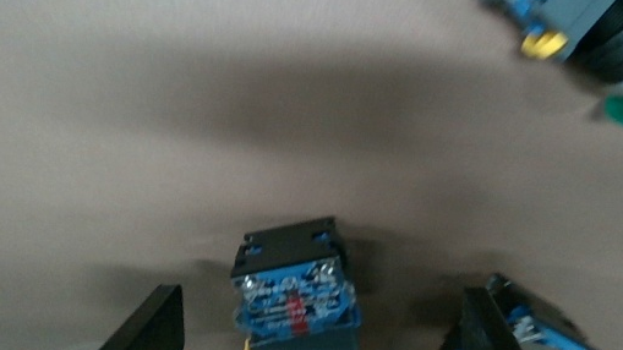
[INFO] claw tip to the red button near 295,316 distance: 2.1cm
